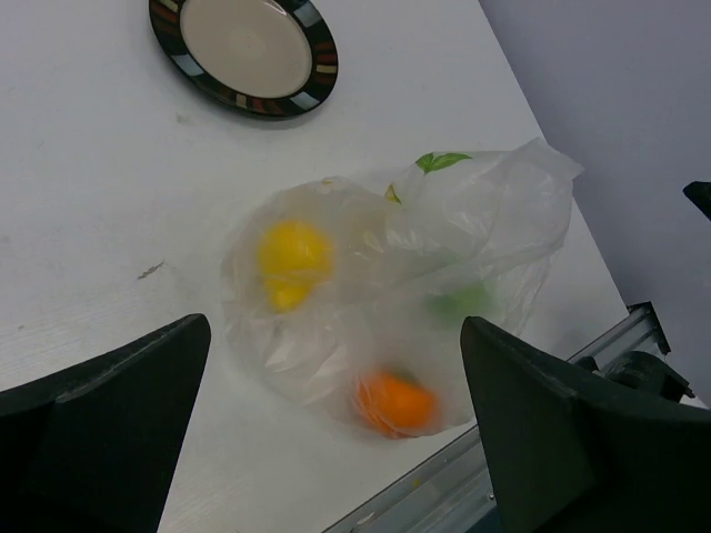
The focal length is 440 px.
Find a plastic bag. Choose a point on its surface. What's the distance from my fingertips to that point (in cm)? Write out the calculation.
Where the fingertips would meet: at (335, 323), depth: about 14.9 cm
Plastic bag: at (353, 282), depth: about 48.5 cm
Ahead = object depth - fingertip depth = 48.5 - 14.9 = 33.6 cm
Right of the fingertips: about 0.8 cm
Down from the fingertips: about -0.7 cm
Distance = sqrt(ahead^2 + right^2 + down^2) = sqrt(33.6^2 + 0.8^2 + (-0.7)^2) = 33.6 cm
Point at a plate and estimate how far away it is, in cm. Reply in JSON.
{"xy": [262, 56], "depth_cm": 53.1}
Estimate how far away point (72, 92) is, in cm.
42.0
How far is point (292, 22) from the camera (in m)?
0.561
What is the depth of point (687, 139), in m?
0.643
